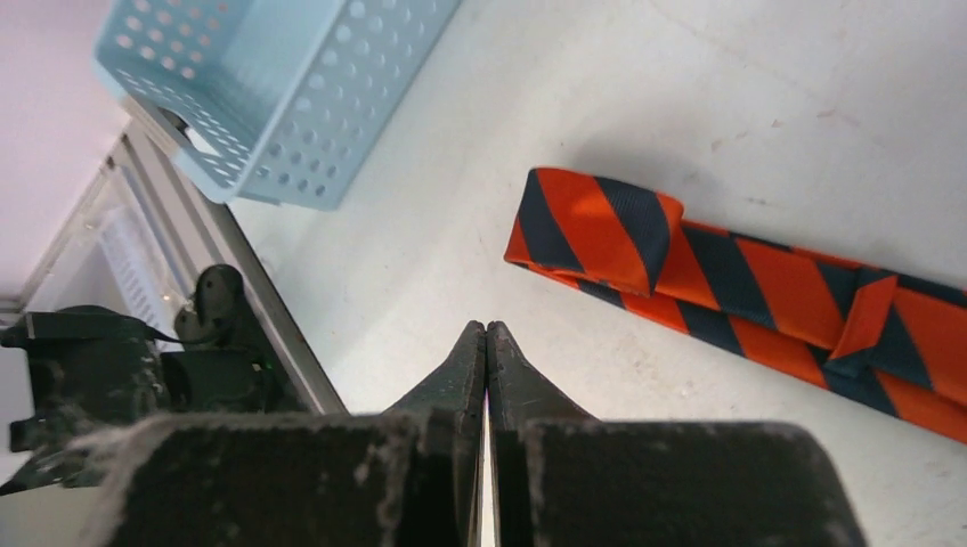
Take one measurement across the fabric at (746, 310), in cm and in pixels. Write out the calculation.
True span ≈ 5.2 cm
Opposite edges: (731, 351), (772, 243)
Span in pixels = √((772 - 731)² + (351 - 243)²) = 116 px
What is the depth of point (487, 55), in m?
0.305
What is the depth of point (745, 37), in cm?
24.1
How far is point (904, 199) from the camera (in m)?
0.206
